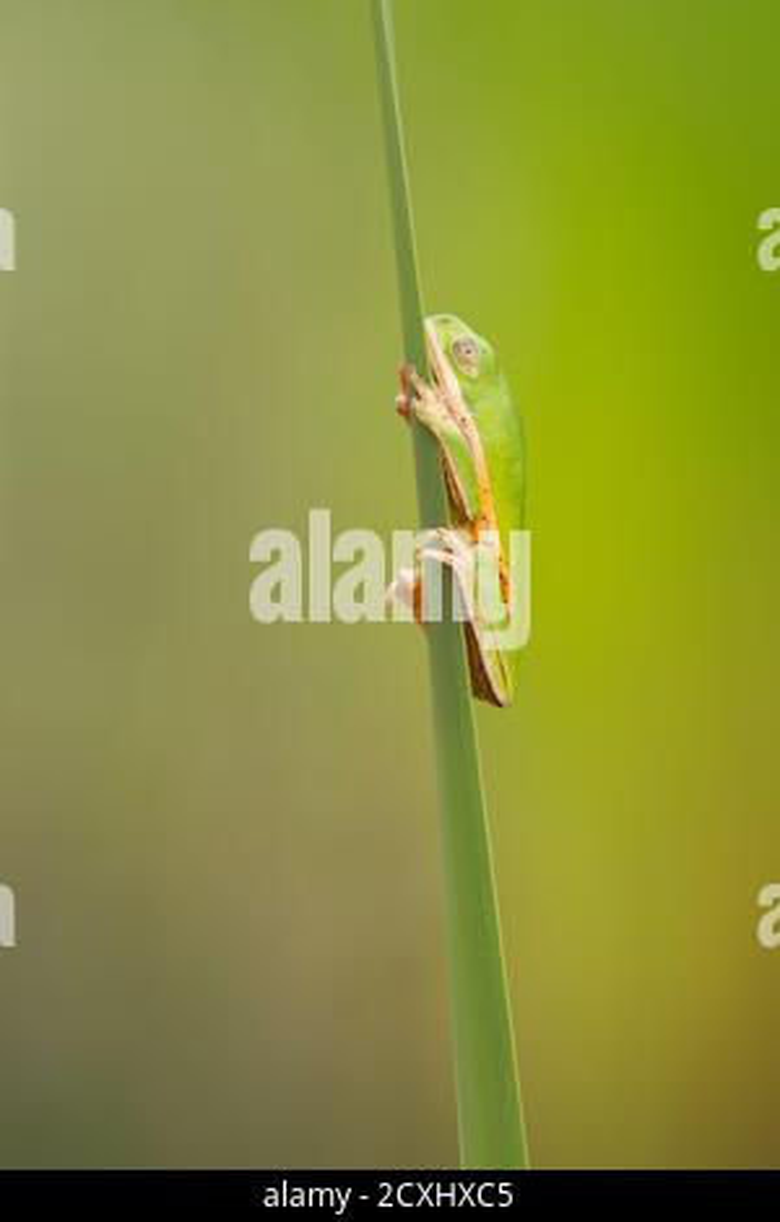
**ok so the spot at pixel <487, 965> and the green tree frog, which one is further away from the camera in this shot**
The green tree frog

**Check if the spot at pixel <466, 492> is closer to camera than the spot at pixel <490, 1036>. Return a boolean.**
False

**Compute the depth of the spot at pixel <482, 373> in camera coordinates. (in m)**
0.240 m

